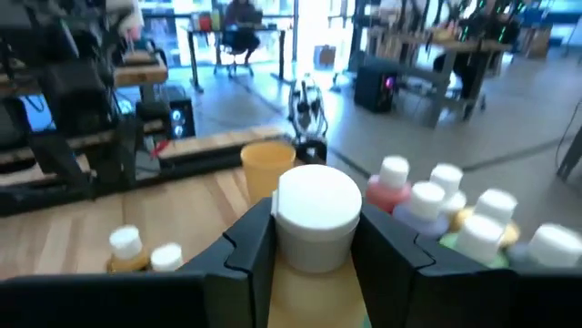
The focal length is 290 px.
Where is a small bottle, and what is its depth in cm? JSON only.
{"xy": [416, 213], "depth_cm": 25.8}
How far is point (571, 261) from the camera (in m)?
0.203
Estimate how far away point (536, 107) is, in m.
3.584
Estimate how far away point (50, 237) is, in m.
0.418
